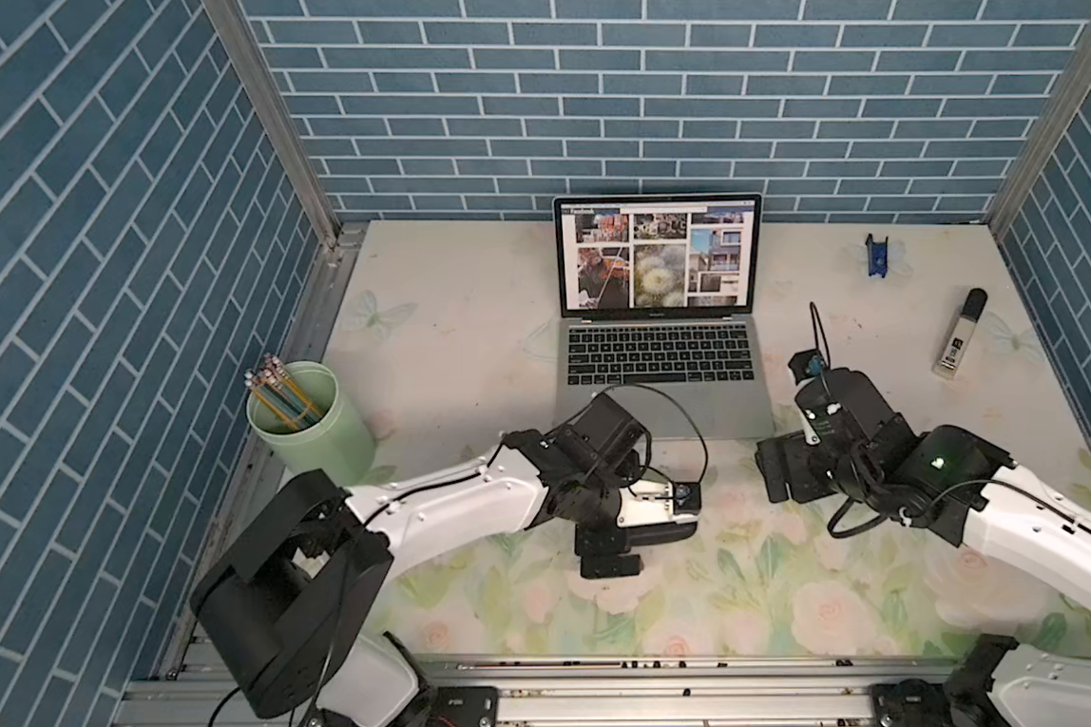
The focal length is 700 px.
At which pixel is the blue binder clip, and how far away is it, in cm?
(877, 247), 118.1 cm
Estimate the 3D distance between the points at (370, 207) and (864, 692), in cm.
104.5
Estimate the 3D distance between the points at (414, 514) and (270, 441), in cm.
42.8
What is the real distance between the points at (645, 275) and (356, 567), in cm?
67.8
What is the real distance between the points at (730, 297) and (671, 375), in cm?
15.9
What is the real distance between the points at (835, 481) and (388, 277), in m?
0.800
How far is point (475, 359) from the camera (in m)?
1.030
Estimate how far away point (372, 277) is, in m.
1.165
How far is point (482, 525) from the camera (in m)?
0.561
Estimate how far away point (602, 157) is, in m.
1.157
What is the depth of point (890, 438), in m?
0.599
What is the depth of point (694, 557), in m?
0.870
